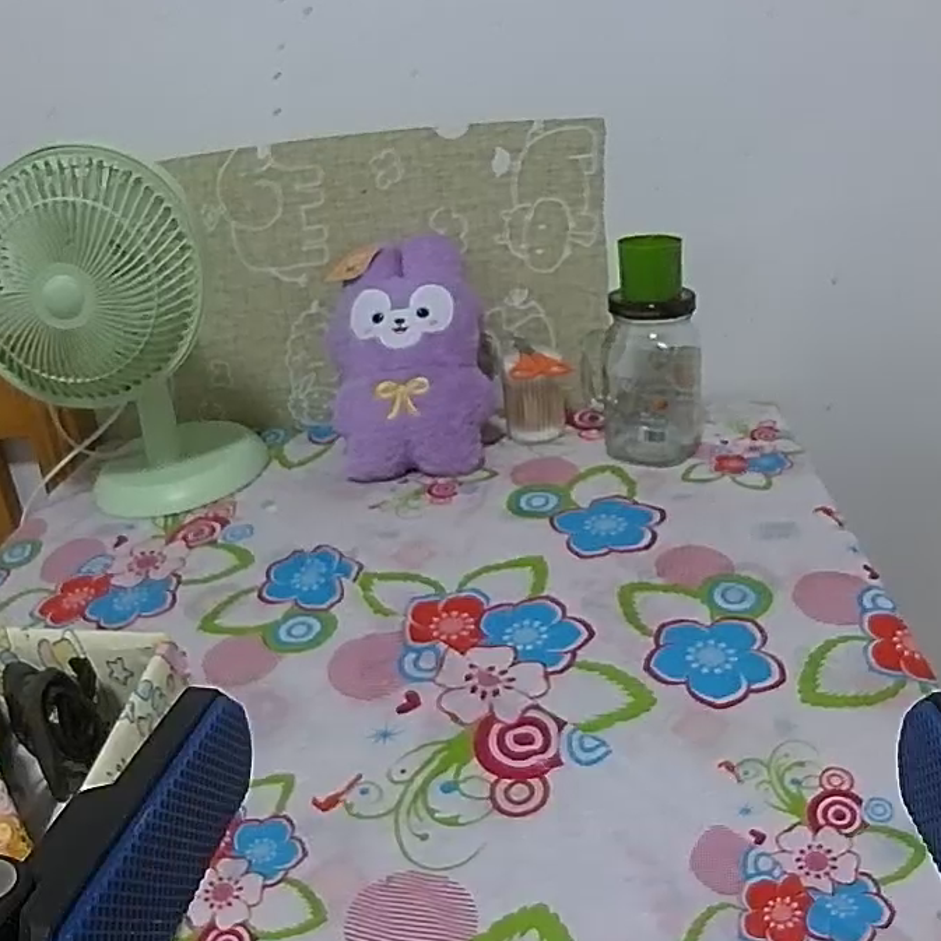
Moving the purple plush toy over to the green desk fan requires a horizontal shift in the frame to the left.
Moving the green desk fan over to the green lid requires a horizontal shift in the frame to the right.
